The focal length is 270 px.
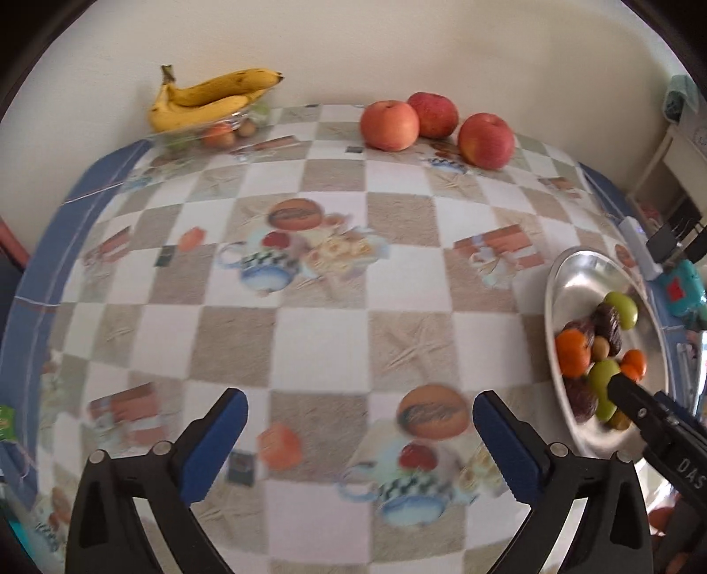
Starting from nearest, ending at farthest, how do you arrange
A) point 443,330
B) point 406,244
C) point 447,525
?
point 447,525 < point 443,330 < point 406,244

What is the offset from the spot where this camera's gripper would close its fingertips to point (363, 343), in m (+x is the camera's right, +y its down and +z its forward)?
(0.004, -0.012, 0.056)

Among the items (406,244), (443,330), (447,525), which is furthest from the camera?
(406,244)

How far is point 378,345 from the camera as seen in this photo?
0.612 ft

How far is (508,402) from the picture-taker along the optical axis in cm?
17.1

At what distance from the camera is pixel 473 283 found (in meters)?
0.21

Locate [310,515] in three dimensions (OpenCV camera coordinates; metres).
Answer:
(-0.030, 0.128, 0.133)

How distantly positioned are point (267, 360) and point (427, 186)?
8.79 inches

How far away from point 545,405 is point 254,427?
0.22m

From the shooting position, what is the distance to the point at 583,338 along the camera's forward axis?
148 millimetres

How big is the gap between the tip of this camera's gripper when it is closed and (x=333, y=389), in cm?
4.7

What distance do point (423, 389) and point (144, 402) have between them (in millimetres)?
211

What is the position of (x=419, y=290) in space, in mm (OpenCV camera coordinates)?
(48, -16, 207)

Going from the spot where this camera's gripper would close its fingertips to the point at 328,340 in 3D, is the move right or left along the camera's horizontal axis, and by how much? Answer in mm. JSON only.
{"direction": "left", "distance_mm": 20}

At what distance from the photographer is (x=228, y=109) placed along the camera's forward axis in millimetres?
244

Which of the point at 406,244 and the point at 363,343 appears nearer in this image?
the point at 363,343

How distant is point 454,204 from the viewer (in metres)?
0.24

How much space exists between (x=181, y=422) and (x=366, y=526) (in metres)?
0.14

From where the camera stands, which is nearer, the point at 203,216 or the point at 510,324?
the point at 510,324

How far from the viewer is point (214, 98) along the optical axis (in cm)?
24.7

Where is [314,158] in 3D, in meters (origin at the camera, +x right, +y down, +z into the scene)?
(-0.049, -0.173, 0.271)

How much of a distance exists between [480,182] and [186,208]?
0.33m

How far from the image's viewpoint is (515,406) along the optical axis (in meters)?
0.17

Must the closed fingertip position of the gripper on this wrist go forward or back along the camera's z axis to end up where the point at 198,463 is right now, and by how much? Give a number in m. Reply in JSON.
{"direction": "back", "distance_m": 0.068}

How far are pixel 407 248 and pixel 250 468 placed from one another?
0.673ft

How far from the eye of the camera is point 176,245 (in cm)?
21.4

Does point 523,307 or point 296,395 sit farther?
point 523,307
